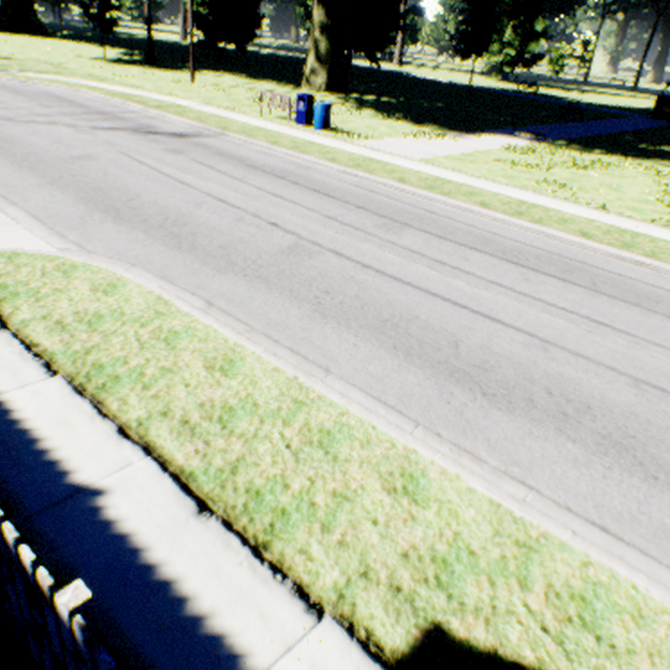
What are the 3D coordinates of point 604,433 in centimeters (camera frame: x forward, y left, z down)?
(649, -308, 112)

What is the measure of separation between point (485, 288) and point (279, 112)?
19.5 meters

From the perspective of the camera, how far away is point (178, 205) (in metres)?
12.3

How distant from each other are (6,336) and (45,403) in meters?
1.58

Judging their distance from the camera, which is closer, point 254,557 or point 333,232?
point 254,557

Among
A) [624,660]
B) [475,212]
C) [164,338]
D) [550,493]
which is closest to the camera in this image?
[624,660]

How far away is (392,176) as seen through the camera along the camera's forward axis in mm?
16429

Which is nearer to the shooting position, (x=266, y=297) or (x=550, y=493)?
(x=550, y=493)

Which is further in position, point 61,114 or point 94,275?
point 61,114

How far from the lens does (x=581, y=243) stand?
1282cm

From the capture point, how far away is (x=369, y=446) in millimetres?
5756

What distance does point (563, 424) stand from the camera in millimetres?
6574

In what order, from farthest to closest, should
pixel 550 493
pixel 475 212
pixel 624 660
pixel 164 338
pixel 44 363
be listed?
pixel 475 212, pixel 164 338, pixel 44 363, pixel 550 493, pixel 624 660

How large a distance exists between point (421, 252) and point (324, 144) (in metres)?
10.1

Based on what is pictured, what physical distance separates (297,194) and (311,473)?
392 inches

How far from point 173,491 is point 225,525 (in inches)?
23.8

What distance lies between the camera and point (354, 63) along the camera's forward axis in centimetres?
6866

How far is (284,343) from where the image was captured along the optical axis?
300 inches

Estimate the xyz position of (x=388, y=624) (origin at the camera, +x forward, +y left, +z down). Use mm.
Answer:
(4074, -384, 2022)

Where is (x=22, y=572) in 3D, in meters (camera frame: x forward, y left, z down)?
(3.13, 1.65, 1.25)

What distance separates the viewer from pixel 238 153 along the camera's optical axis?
1760 cm

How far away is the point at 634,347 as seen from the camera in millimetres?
8479

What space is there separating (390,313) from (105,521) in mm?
5191
